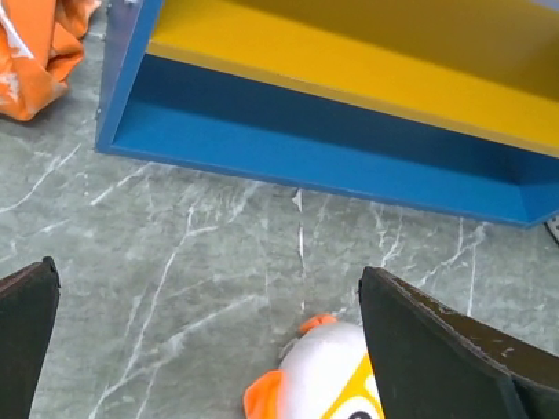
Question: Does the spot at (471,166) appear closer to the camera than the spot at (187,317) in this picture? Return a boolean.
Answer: false

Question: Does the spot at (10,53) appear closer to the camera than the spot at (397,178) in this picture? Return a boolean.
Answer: true

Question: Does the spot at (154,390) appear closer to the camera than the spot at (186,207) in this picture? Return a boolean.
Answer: true

